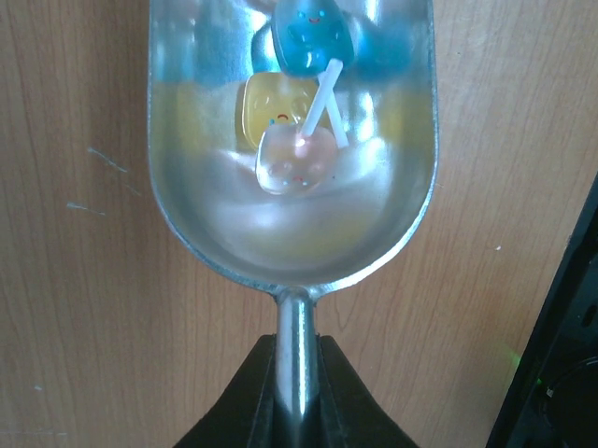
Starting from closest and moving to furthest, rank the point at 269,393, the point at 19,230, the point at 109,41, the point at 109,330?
1. the point at 269,393
2. the point at 109,41
3. the point at 19,230
4. the point at 109,330

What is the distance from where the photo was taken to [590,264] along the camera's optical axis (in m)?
0.210

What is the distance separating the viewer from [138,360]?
0.737 ft

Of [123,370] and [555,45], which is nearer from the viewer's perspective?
[555,45]

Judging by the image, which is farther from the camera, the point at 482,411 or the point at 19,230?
the point at 482,411

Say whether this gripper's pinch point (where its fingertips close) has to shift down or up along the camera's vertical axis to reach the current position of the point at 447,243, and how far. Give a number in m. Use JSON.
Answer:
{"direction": "up", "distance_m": 0.025}

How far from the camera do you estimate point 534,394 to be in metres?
0.244

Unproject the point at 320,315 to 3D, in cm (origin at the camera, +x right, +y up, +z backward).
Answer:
(1.5, -5.4, -21.8)

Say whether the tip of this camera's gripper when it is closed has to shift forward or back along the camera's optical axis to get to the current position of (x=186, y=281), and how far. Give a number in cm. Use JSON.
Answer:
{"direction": "forward", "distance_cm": 11.1}

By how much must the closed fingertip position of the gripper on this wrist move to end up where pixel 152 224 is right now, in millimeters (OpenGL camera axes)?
(-77, 35, -99)

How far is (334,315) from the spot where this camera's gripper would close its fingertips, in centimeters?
12.7

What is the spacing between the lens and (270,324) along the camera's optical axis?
8.63 inches

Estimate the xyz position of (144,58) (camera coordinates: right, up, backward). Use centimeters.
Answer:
(-6.9, 7.7, -16.6)

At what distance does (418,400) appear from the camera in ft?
0.802

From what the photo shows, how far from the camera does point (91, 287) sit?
20.6 centimetres

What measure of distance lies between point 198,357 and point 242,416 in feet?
0.603

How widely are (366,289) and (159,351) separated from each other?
0.131 metres

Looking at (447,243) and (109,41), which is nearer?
(109,41)

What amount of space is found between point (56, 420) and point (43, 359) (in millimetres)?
50

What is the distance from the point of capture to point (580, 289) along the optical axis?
21.6 centimetres

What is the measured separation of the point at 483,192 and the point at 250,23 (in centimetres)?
14.4

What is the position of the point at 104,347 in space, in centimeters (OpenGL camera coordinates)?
(-11.6, -7.4, -22.0)

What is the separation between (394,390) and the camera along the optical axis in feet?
0.789

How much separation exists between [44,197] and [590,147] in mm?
285

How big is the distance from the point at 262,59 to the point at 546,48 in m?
0.138

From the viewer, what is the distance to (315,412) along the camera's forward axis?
6.6cm

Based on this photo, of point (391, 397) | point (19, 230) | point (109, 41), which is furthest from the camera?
point (391, 397)
